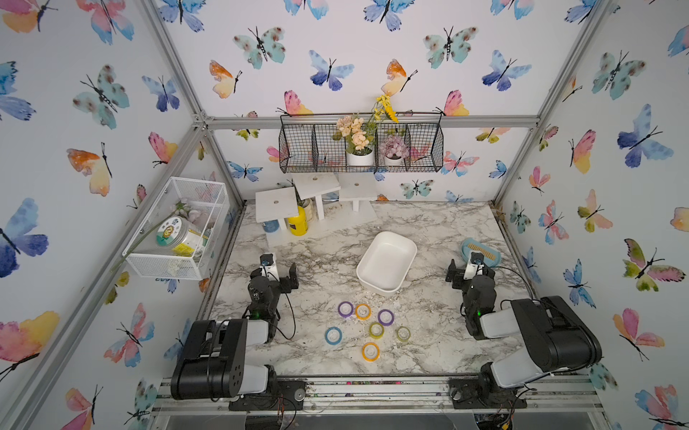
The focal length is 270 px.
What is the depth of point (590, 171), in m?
0.772
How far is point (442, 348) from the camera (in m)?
0.842
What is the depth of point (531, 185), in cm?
103.6
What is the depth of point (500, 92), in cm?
89.7
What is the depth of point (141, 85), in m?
0.732
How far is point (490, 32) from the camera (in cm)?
76.9
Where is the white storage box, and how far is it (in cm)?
(386, 264), 102.2 cm
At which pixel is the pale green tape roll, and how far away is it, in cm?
(403, 333), 86.4 cm
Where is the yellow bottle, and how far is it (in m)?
(298, 225), 1.043 m
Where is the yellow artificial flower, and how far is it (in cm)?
(386, 107), 82.9 cm
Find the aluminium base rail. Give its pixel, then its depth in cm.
(521, 393), 69.3 cm
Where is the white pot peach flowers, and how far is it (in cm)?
(358, 134), 82.0 cm
